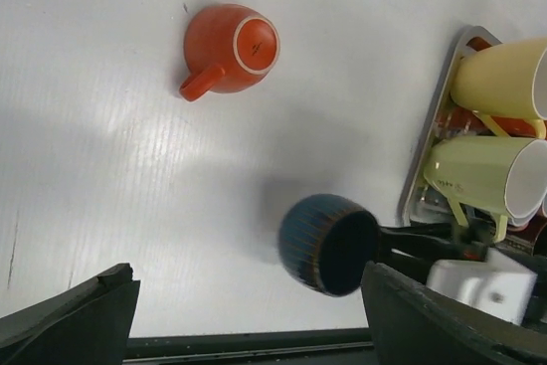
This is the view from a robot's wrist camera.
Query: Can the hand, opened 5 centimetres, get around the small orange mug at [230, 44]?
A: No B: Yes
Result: A
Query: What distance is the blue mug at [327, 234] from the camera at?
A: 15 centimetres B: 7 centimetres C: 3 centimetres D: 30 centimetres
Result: D
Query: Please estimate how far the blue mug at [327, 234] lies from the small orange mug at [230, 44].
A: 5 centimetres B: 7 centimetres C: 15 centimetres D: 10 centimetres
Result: C
